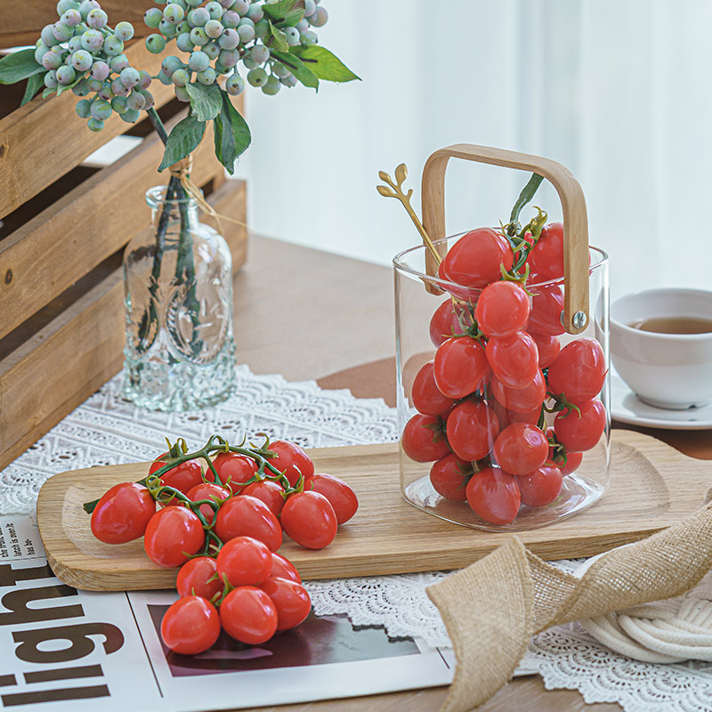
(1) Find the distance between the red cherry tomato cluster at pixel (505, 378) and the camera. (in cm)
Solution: 73.0 cm
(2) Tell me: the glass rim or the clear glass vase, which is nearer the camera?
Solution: the glass rim
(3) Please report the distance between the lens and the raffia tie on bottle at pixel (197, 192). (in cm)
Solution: 92.3 cm
